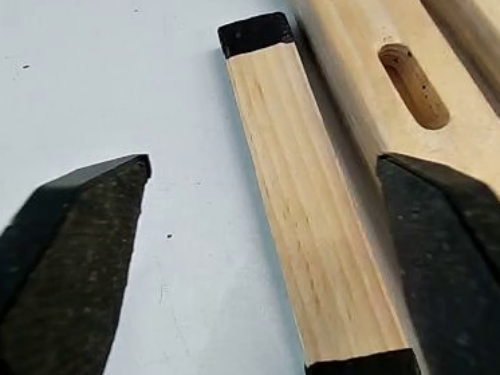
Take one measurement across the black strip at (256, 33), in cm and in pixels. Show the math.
True size ≈ 2.5 cm
Endpoints: (220, 42), (289, 25)
Apparent size = √((289 - 220)² + (42 - 25)²) = 71 px
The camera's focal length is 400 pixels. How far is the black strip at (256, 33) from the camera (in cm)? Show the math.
Distance from the camera = focal length · true size / apparent size = 400 · 2.5 / 71 = 14.1 cm
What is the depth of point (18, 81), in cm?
16.5
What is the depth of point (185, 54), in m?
0.169
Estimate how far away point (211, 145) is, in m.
0.148
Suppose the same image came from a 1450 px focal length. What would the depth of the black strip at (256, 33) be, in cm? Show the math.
Distance from the camera = focal length · true size / apparent size = 1450 · 2.5 / 71 = 51.1 cm
